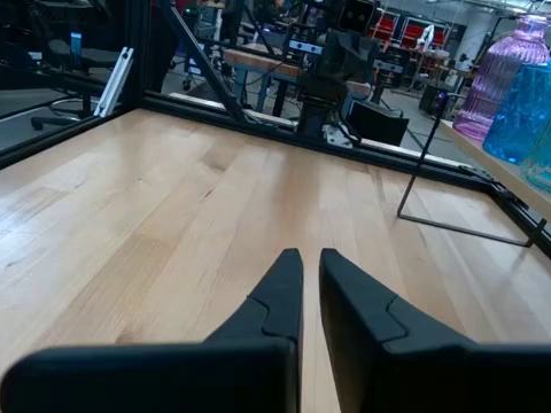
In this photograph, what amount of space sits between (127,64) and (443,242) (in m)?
0.63

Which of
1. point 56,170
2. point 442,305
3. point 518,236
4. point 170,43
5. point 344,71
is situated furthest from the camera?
point 170,43

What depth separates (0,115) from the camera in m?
0.53

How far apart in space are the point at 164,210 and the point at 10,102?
19.64 inches

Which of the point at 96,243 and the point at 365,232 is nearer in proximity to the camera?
the point at 96,243

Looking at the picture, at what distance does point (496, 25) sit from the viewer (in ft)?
9.44

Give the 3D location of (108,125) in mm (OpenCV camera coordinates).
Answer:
(-286, -138, 627)

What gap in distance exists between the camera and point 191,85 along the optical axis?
0.80 meters

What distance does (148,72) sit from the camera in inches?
29.29

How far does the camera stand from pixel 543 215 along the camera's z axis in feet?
0.86

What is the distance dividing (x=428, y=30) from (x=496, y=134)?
319.7cm

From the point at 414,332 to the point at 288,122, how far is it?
747mm

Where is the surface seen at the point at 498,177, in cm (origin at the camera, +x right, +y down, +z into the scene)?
(19.6, -2.6, 32.8)

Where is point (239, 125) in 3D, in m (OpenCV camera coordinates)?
(-0.073, -0.163, 0.746)

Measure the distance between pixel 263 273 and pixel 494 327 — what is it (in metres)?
0.23

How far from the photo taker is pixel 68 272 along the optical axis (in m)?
0.30

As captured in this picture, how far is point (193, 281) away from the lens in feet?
1.07

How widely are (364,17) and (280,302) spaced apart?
0.55m

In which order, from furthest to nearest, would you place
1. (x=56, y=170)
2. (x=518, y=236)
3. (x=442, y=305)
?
(x=518, y=236) → (x=56, y=170) → (x=442, y=305)

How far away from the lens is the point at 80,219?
0.37m

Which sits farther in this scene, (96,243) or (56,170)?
(56,170)

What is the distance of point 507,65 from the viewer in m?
0.38

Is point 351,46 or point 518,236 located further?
point 518,236
